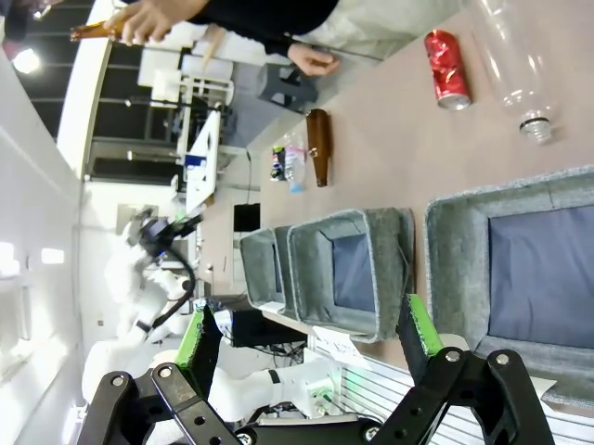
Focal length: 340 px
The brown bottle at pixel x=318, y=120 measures 53 mm across.
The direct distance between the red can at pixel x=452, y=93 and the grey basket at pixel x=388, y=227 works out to 231 mm.
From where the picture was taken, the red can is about 421 mm away.
